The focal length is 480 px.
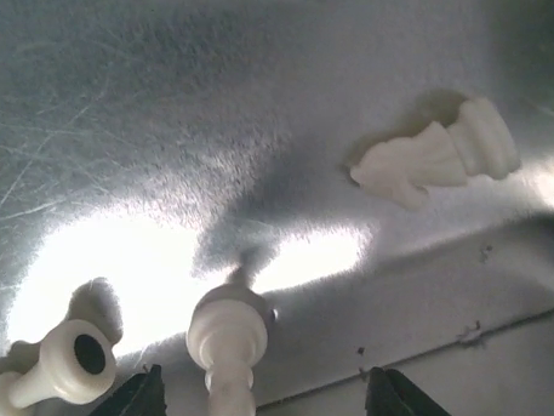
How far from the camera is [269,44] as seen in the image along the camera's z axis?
3.90 inches

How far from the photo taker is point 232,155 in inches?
4.15

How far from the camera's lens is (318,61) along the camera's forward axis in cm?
10.1

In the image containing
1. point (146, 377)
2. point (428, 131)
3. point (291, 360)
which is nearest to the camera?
point (146, 377)

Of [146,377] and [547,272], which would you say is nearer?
[146,377]

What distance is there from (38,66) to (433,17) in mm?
82

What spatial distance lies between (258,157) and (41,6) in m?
0.052

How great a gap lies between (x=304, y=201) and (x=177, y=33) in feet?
0.149

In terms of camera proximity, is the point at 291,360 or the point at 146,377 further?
the point at 291,360

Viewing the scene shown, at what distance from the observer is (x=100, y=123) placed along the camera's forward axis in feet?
0.326

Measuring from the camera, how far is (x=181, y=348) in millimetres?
119

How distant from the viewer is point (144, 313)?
0.375ft

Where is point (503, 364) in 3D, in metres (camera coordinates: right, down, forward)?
(0.055, 0.038, 0.116)

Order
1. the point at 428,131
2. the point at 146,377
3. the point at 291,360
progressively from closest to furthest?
1. the point at 146,377
2. the point at 428,131
3. the point at 291,360

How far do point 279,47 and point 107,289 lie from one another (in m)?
0.068

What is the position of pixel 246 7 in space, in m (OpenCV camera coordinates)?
(-0.006, -0.040, 0.096)

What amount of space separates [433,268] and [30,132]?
9.9 centimetres

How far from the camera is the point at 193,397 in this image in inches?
4.85

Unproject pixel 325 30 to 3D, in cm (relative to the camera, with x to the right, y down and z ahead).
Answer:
(1.0, -3.6, 9.9)

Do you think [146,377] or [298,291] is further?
[298,291]

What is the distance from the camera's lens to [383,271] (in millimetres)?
119

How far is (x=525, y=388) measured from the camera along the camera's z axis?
108 millimetres

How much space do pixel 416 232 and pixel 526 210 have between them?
2.8 centimetres
